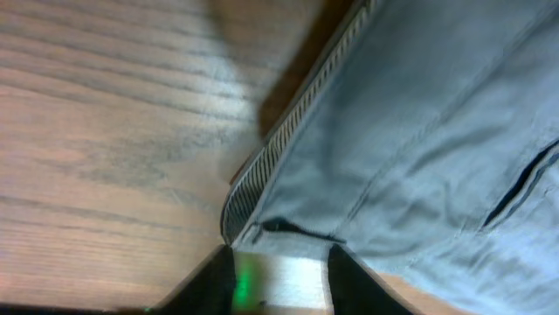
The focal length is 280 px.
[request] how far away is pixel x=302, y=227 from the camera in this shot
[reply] 150 mm
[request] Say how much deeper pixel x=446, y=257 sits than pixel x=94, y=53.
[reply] 72 mm
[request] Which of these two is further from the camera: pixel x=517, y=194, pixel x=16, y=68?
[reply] pixel x=517, y=194
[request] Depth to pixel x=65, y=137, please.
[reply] 128 mm
